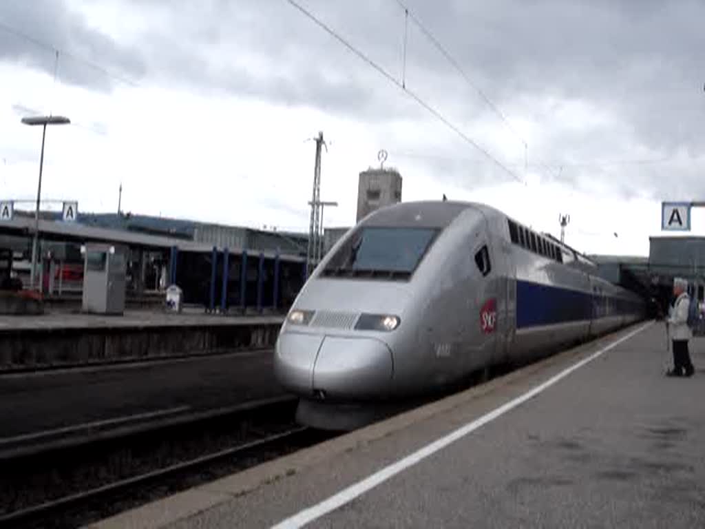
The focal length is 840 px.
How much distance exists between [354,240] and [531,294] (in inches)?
196

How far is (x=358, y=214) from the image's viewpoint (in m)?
30.4

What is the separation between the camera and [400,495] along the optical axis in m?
5.82

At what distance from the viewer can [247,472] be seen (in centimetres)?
639

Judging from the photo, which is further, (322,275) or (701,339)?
(701,339)

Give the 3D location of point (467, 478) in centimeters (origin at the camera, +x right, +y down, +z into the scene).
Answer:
(88, 163, 640)

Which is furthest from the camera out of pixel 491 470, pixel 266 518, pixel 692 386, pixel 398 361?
pixel 692 386

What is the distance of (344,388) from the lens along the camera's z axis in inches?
364

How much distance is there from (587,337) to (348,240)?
17.5m

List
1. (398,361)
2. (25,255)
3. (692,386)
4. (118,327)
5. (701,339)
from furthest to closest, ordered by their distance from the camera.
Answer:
1. (25,255)
2. (701,339)
3. (118,327)
4. (692,386)
5. (398,361)

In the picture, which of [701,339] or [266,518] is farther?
[701,339]

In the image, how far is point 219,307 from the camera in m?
32.2

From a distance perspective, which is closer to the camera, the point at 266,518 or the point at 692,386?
the point at 266,518

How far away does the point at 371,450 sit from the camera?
286 inches

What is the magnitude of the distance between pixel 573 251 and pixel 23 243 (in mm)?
24687

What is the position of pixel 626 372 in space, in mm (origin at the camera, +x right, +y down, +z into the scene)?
(5006, 1978, 15289)

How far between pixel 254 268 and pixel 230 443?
22480 mm

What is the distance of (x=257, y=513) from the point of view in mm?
5289

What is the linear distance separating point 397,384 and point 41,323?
1331 centimetres

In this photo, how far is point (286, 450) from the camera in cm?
1078

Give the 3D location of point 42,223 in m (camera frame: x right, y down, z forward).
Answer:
(-13.37, -1.77, 36.12)

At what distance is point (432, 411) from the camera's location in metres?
9.48

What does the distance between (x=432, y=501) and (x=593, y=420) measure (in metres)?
4.25
